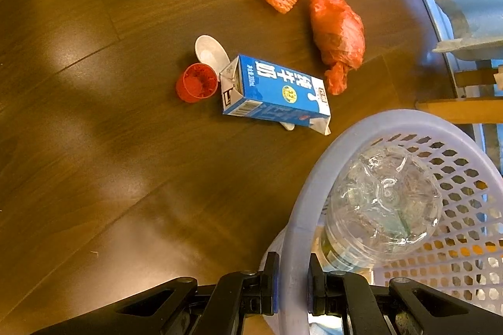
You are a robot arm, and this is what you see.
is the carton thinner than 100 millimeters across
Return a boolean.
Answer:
True
